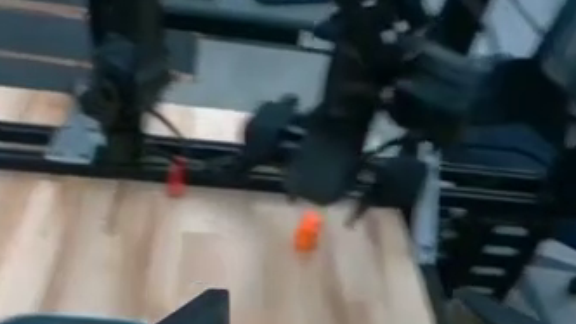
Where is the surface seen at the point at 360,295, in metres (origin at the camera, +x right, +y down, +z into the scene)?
(0.079, 0.147, 0.607)

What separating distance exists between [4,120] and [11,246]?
222 mm

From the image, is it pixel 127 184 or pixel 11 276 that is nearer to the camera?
pixel 11 276

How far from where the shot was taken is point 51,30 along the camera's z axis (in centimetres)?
261.6

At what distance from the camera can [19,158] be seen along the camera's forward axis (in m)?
0.68

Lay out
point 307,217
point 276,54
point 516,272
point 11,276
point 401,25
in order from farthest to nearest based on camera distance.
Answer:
point 276,54 → point 516,272 → point 307,217 → point 11,276 → point 401,25

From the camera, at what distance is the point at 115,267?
58.6 centimetres

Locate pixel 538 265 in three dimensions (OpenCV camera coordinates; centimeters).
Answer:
(84.9, 35.3, 186.7)

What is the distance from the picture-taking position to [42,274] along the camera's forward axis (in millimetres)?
563

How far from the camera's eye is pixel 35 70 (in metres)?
2.34

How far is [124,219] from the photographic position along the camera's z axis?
64.5 centimetres

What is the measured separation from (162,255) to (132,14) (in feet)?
0.83

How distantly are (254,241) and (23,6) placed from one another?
256.9cm

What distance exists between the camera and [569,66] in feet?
5.28

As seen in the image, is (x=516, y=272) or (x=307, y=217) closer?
(x=307, y=217)

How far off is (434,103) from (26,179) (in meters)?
0.49

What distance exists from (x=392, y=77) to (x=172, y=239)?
0.31 meters

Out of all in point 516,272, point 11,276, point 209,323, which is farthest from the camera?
point 516,272

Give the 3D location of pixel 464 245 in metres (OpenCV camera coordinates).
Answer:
(0.250, 0.119, 0.790)

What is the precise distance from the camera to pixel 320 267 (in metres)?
0.63

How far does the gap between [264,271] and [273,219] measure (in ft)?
0.29

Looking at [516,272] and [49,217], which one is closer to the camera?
[49,217]

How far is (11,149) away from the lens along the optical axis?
68.7 centimetres
